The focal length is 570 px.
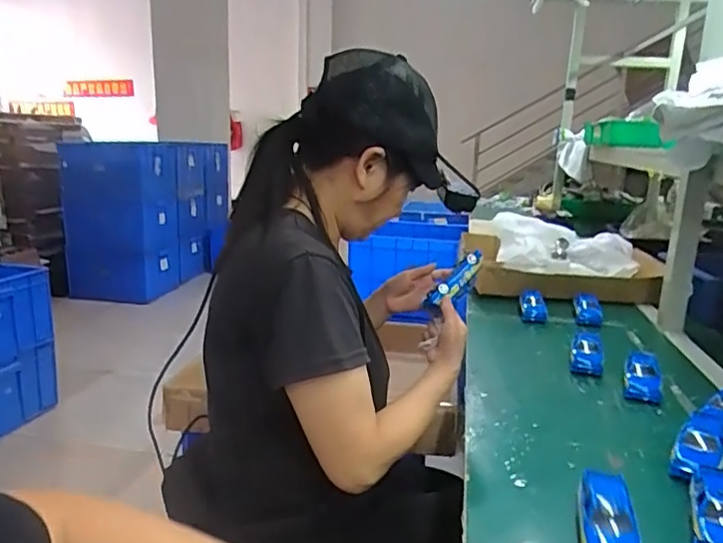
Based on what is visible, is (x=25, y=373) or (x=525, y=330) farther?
(x=25, y=373)

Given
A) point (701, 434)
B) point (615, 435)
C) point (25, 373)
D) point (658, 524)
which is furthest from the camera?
point (25, 373)

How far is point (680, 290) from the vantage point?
47.13 inches

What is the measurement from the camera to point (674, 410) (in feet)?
2.811

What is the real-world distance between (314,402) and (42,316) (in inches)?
88.69

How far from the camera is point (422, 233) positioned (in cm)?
289.5

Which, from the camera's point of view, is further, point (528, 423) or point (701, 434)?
point (528, 423)

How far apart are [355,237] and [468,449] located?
33.9 cm

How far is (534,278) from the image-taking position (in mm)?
1411

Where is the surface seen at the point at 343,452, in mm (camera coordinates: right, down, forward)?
(-22, 221, 700)

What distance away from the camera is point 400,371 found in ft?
5.461

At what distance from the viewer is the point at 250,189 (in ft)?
2.621

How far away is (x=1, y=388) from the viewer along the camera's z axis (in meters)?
2.242

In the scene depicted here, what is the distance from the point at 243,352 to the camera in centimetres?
73.7

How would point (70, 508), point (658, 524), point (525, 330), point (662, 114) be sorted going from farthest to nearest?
point (525, 330), point (662, 114), point (658, 524), point (70, 508)

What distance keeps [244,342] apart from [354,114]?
33.2 cm

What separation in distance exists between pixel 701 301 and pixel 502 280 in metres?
0.442

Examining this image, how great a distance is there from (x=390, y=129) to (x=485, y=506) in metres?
0.505

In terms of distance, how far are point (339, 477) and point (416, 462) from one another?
0.533 m

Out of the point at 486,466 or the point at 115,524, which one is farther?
the point at 486,466

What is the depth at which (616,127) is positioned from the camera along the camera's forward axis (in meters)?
1.930

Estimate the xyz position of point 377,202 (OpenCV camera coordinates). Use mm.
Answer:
(22, -98, 807)

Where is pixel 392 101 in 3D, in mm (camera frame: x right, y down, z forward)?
(41, -228, 769)
